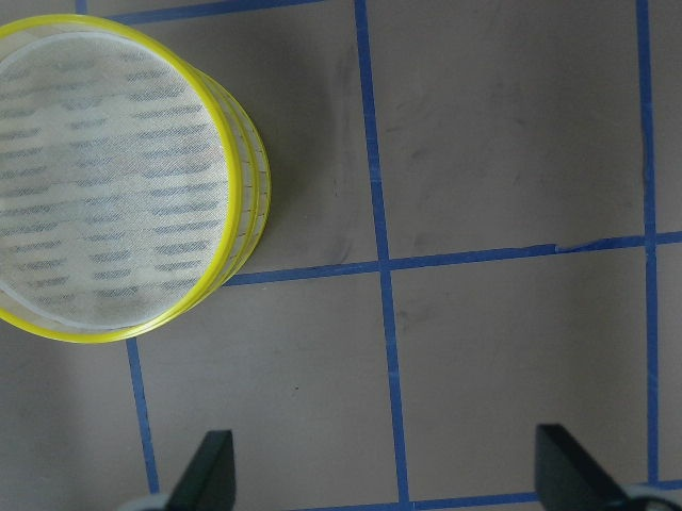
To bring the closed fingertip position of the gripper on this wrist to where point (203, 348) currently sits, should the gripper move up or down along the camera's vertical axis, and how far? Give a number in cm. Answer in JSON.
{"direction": "down", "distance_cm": 3.1}

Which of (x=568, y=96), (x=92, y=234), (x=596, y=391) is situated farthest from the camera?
(x=596, y=391)

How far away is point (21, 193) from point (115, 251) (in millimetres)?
81

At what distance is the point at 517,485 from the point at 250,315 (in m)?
0.304

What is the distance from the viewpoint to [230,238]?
1.076 feet

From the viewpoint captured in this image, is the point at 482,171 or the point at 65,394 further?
the point at 65,394

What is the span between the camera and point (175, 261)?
1.201ft

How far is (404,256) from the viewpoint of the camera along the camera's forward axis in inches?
17.62

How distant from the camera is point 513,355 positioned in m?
0.457

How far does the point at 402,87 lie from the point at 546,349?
27.1 centimetres

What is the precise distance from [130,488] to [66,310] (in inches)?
8.80

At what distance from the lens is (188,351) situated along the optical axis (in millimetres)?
465

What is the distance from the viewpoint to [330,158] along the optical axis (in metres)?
0.438

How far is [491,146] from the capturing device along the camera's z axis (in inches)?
17.02

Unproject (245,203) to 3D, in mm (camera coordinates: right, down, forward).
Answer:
(-72, -34, 350)

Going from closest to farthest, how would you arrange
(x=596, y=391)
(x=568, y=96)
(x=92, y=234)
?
(x=92, y=234)
(x=568, y=96)
(x=596, y=391)

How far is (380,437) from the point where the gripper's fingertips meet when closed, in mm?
333

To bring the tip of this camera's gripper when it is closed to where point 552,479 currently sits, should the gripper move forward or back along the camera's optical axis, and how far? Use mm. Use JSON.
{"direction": "back", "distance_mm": 27}

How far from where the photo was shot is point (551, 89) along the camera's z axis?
1.393 feet

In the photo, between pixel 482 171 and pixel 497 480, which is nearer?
pixel 482 171

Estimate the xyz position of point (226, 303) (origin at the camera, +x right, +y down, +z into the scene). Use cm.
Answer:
(-11.3, 4.8, 45.8)

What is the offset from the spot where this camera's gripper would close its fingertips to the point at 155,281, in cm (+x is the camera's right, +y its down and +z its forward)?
(-15.5, -3.8, 20.8)

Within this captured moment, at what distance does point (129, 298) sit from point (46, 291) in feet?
0.206

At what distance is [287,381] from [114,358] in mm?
166

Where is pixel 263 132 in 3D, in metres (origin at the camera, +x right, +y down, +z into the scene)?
(-0.074, -0.106, 0.436)

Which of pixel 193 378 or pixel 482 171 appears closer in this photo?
pixel 482 171

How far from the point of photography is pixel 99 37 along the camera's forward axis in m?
0.337
